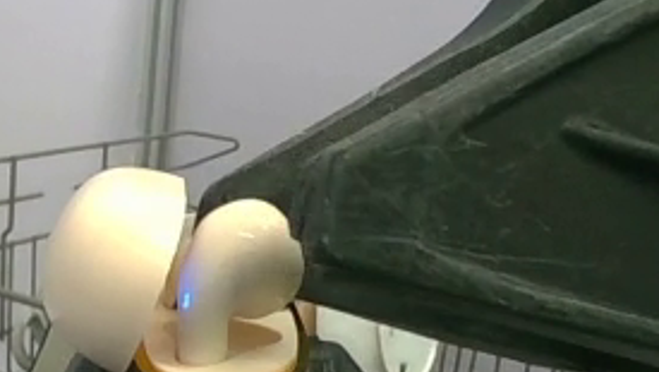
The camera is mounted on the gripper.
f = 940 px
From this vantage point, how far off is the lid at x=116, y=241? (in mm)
109 millimetres
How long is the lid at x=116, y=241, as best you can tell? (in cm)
2 centimetres
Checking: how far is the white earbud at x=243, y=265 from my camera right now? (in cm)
11 centimetres
